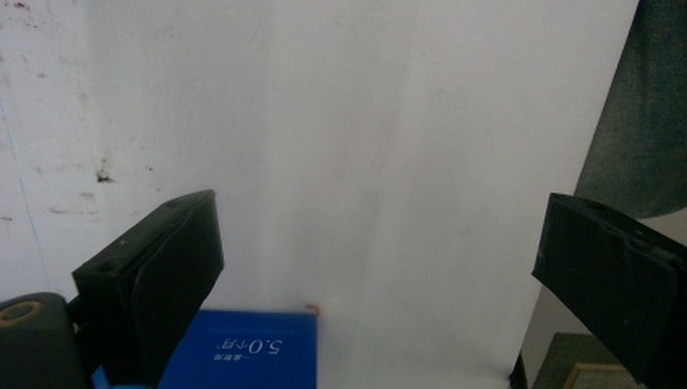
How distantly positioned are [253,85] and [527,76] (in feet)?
0.447

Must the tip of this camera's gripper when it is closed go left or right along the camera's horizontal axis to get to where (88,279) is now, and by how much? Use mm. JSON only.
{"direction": "left", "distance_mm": 52}

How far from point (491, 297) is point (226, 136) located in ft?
0.615

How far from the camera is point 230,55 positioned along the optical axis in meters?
0.163

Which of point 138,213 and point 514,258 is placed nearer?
point 138,213

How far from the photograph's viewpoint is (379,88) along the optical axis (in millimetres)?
173

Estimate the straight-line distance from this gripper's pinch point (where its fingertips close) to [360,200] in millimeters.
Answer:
81

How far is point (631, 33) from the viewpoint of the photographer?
0.284m

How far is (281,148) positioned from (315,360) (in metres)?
0.114

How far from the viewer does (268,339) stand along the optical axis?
7.73 inches

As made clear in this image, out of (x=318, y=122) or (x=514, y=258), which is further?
(x=514, y=258)

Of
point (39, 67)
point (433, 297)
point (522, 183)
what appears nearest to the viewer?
point (39, 67)

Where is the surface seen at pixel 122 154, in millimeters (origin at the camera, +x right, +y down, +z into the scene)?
(-112, -20, 176)

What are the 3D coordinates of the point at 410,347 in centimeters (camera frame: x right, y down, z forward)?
(4.5, 10.3, 23.6)

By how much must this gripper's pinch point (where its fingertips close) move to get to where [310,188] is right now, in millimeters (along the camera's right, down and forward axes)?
(-28, -11, 76)

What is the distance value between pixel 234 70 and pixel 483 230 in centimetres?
16.2

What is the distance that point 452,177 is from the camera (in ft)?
0.634

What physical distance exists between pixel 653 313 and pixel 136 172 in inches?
7.97

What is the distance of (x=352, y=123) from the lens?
0.179m

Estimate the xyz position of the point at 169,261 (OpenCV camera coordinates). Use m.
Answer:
(-0.035, 0.013, 0.070)

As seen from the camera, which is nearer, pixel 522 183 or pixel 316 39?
pixel 316 39

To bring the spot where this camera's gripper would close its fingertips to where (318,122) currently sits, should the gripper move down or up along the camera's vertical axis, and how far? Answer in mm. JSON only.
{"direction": "up", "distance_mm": 44}

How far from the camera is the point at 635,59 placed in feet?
0.934

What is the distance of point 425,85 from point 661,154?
0.263m

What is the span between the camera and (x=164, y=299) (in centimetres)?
6.9

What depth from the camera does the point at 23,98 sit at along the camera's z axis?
16.3 centimetres

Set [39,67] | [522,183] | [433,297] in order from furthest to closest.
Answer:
[433,297], [522,183], [39,67]
